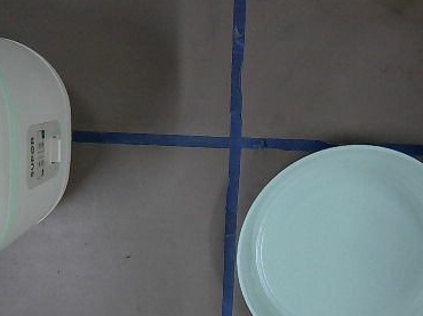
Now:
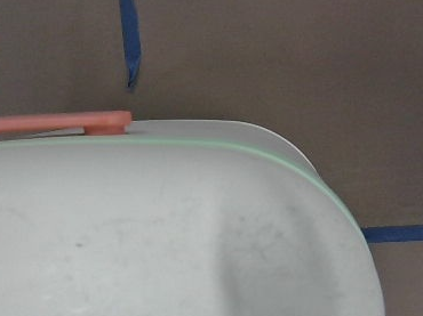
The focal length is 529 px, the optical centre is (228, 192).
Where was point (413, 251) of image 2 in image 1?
[142, 152]
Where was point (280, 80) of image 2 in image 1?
[53, 20]
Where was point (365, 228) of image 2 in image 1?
[109, 132]
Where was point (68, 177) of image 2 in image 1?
out of view
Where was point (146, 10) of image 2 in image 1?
out of view
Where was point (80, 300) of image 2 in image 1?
out of view
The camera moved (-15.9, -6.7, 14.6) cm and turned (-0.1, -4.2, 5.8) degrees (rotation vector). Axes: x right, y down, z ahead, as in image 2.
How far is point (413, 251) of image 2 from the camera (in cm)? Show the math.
In image 1: (142, 152)
Lens distortion: small
Without the rotation = (142, 152) rotated by (0.1, 4.2, -5.8) degrees = (178, 158)
Disparity in x = 178 - 413 = -235 px
Pixels from centre = 178 - 228 = -50 px
Depth = (focal length * move right - pixels from centre * move ahead) / disparity = (529 * (-15.9) - (-50) * 14.6) / (-235) = (-8411.1 - (-730)) / (-235) = -7681.1 / (-235) = 32.7 cm
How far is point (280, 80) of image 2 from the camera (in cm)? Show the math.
In image 1: (53, 20)
Lens distortion: small
Without the rotation = (53, 20) rotated by (0.1, 4.2, -5.8) degrees = (79, 39)
Disparity in x = 79 - 280 = -201 px
Pixels from centre = 79 - 228 = -149 px
Depth = (focal length * move right - pixels from centre * move ahead) / disparity = (529 * (-15.9) - (-149) * 14.6) / (-201) = (-8411.1 - (-2175.4)) / (-201) = -6235.7 / (-201) = 31.0 cm
